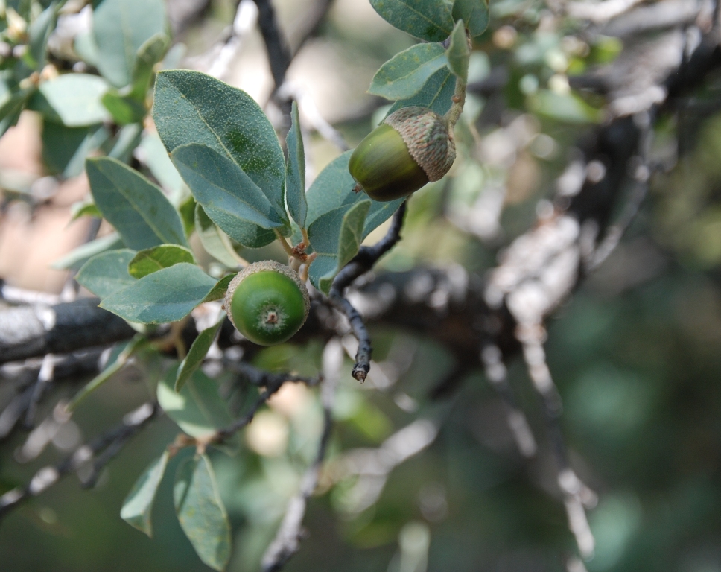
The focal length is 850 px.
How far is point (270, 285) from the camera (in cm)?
14.3
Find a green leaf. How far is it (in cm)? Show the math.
Location: (220, 126)
Opposite edges: (156, 77), (284, 177)
Size in the image = √((284 - 156)² + (177 - 77)²) = 162 px
Actual size ≈ 2.8 cm
Distance = focal length × actual size / size in the image = 850 × 2.8 / 162 = 14.7 cm
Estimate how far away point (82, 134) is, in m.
0.223
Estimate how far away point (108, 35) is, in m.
0.207
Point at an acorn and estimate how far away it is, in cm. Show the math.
Location: (403, 154)
Opposite edges: (354, 189), (448, 126)
Size in the image = √((448 - 354)² + (189 - 126)²) = 113 px
Actual size ≈ 1.9 cm
Distance = focal length × actual size / size in the image = 850 × 1.9 / 113 = 14.3 cm
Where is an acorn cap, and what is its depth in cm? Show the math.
Location: (264, 269)
Opposite edges: (228, 287), (302, 280)
Size in the image = √((302 - 228)² + (287 - 280)²) = 74 px
Actual size ≈ 1.3 cm
Distance = focal length × actual size / size in the image = 850 × 1.3 / 74 = 14.9 cm
